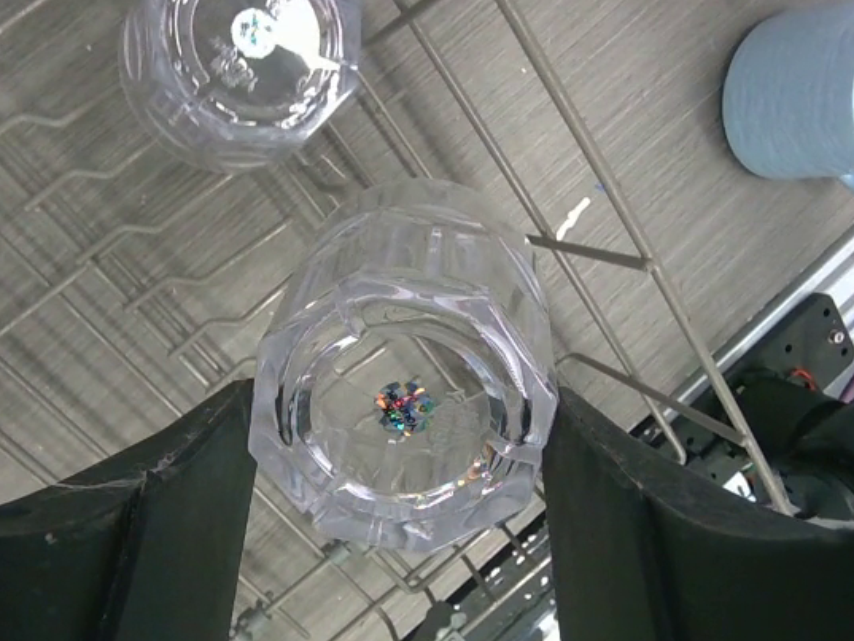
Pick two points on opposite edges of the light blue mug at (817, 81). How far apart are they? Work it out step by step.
Physical size ≈ 9.5 cm
Edges: (817, 7), (817, 175)
Apparent size = 175 - 7 = 168 px
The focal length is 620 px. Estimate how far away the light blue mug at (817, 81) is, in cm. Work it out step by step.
Depth = focal length * physical size / apparent size = 620 * 9.5 / 168 = 35.1 cm
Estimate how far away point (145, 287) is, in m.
0.319
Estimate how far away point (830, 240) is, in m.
0.452
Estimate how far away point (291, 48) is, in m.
0.190
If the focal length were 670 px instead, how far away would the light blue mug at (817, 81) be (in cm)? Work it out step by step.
Depth = focal length * physical size / apparent size = 670 * 9.5 / 168 = 37.9 cm
